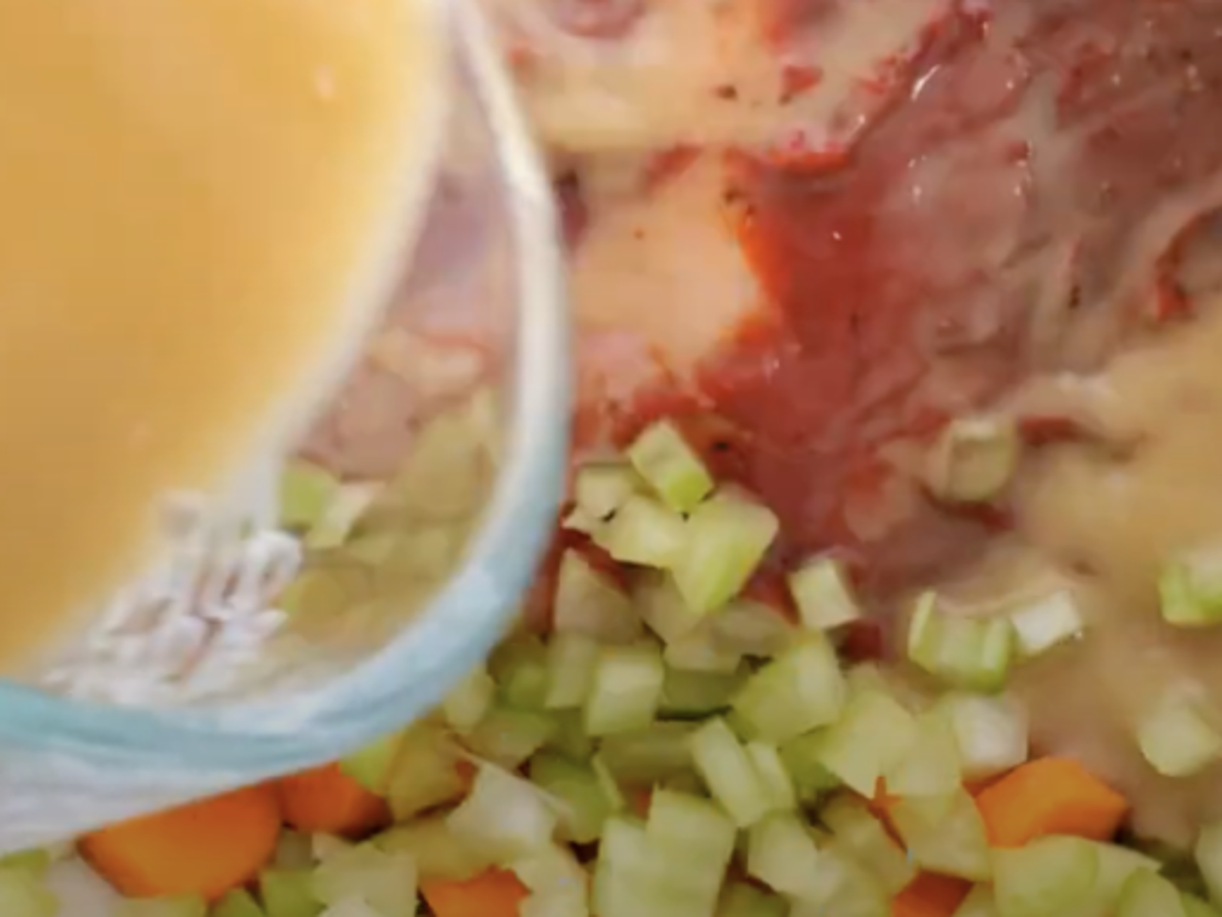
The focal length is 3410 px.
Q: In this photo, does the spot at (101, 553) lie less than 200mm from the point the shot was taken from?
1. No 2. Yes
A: 1
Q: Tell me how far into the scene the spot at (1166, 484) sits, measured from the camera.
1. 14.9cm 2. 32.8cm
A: 2
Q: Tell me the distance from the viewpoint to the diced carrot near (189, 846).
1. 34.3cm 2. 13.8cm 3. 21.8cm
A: 1
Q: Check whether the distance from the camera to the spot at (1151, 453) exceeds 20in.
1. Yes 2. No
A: 2
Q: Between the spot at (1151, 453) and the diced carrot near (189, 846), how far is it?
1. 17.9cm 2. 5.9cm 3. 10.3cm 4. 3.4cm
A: 3
